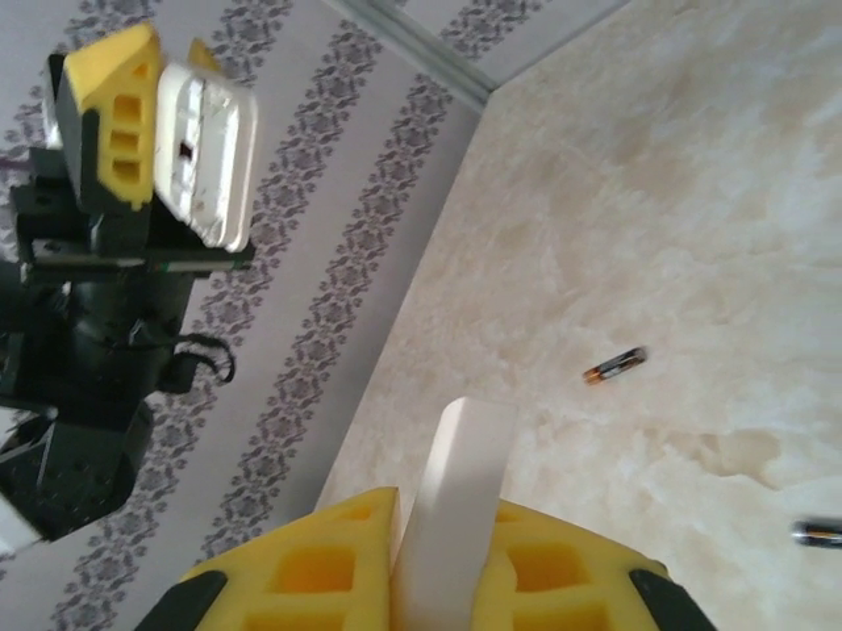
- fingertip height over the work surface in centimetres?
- 20.6cm
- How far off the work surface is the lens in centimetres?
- 25.8cm
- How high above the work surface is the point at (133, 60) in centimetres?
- 30.9cm
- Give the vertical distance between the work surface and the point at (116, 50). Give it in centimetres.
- 31.6cm
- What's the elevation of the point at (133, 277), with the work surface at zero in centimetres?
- 28.1cm
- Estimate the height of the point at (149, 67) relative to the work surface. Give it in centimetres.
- 30.3cm
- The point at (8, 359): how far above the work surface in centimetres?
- 31.9cm
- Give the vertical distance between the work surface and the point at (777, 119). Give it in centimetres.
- 0.0cm
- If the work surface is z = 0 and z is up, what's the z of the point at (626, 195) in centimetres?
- 0.0cm
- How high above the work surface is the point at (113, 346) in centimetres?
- 27.8cm
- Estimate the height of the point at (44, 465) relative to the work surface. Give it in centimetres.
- 28.4cm
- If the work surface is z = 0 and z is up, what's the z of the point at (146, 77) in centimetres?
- 30.3cm
